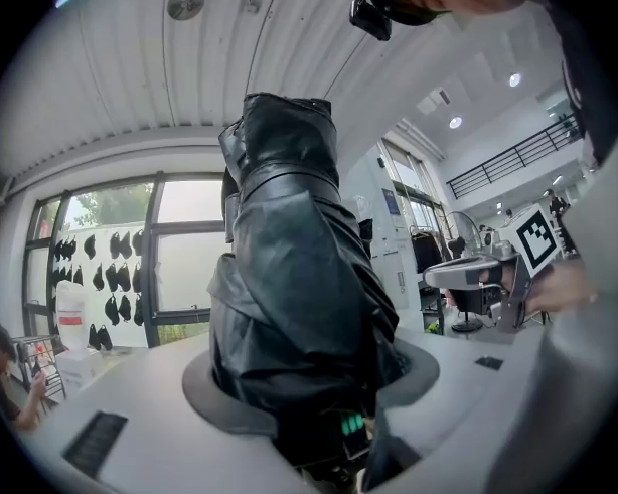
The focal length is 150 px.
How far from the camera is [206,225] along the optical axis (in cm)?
141.1

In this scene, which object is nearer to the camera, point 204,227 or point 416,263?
point 204,227

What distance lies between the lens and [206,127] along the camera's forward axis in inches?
46.75

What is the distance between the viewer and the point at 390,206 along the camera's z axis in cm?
225.6

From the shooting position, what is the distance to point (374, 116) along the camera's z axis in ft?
4.286

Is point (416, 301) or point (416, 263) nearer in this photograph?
point (416, 301)

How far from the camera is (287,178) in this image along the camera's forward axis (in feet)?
0.295

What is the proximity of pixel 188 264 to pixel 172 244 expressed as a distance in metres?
0.267

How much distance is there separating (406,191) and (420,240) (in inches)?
67.76

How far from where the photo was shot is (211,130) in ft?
3.963

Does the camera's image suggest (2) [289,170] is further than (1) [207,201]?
No

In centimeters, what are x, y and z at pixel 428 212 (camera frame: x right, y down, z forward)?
(354.9, -102.9, 376.0)

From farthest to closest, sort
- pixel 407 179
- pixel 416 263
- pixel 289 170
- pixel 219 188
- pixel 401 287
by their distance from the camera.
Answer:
pixel 407 179
pixel 416 263
pixel 219 188
pixel 401 287
pixel 289 170

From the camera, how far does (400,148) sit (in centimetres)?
442.1

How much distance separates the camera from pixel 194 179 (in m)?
1.476

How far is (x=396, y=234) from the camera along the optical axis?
2.112 meters

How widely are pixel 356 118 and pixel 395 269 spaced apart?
5.822 feet

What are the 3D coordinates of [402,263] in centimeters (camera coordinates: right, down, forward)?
(65.8, 11.4, 96.7)

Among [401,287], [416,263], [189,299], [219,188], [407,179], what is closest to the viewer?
[401,287]

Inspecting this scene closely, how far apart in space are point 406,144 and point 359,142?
4.515m

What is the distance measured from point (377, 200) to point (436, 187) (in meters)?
4.948

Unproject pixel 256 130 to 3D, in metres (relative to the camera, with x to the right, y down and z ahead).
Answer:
(-0.040, -0.087, 0.094)

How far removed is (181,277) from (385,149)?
5091mm
